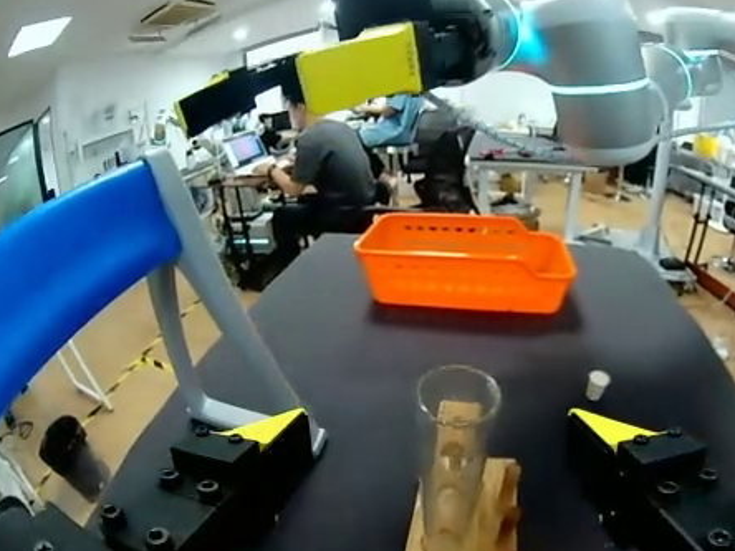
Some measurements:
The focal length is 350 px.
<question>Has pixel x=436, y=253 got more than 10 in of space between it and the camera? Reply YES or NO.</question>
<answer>YES.</answer>
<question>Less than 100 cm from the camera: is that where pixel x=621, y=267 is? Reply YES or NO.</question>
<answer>YES.</answer>
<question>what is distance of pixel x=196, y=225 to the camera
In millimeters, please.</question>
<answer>Its depth is about 216 mm.</answer>
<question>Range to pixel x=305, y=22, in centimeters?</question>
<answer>429.8 cm, roughly.</answer>
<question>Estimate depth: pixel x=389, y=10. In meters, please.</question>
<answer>The camera is 0.162 m from pixel x=389, y=10.</answer>
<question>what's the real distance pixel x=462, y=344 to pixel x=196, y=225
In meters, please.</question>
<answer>Looks like 0.316 m.</answer>
